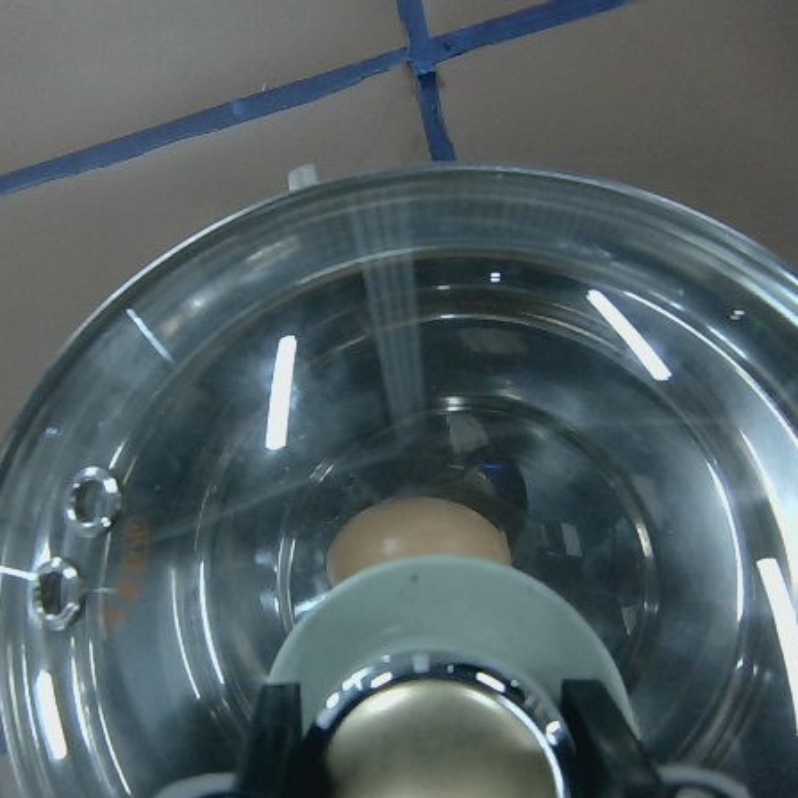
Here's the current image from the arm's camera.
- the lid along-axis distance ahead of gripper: 65 mm
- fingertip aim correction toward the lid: right 76 mm / up 47 mm
